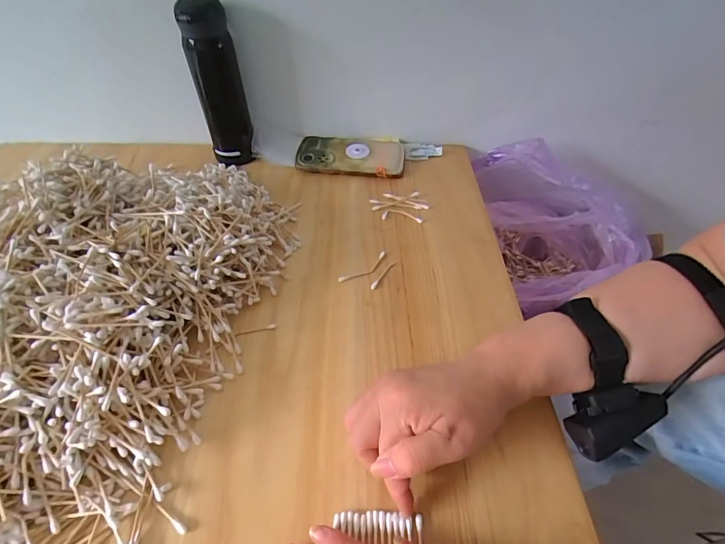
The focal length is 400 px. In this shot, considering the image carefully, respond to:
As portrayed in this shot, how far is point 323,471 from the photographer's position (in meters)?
0.310

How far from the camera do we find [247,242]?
1.393 ft

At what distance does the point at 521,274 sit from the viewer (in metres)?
0.689

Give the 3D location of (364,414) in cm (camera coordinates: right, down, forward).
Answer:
(0.2, 10.3, 28.8)

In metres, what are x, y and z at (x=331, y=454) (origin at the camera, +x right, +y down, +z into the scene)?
(-0.025, 0.146, 0.318)

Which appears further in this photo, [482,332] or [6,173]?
[6,173]

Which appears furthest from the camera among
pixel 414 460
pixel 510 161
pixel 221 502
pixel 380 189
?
pixel 510 161

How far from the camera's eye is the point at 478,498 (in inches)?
11.60

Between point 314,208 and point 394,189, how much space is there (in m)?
0.123

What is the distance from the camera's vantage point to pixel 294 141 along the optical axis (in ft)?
2.244

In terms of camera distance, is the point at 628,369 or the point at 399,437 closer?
the point at 399,437

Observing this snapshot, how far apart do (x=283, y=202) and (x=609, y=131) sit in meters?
0.556

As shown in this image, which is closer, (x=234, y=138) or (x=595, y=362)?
(x=595, y=362)

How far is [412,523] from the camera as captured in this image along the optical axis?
283 mm

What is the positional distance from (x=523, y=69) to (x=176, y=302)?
0.537 metres

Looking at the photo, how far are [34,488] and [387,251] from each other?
1.245ft

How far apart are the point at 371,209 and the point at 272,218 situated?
136 mm

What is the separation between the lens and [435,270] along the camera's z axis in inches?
18.55

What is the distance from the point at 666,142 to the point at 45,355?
921mm

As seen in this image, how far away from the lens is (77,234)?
39.4cm

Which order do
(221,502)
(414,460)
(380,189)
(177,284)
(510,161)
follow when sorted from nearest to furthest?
(414,460) < (221,502) < (177,284) < (380,189) < (510,161)

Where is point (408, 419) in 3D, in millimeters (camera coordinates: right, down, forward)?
(30, 96, 260)

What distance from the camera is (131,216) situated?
16.44 inches
